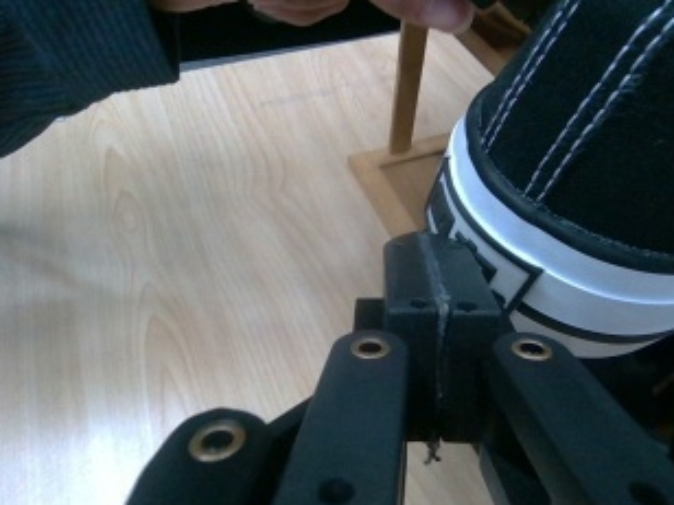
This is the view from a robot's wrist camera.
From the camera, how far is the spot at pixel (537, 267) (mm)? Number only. 97
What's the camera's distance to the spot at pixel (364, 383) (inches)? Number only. 2.6
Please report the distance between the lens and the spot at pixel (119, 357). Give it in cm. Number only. 31.3
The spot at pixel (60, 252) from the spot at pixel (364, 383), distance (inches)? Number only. 14.2
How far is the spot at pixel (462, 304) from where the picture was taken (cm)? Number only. 8.2
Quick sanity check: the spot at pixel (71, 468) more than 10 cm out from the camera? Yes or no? Yes
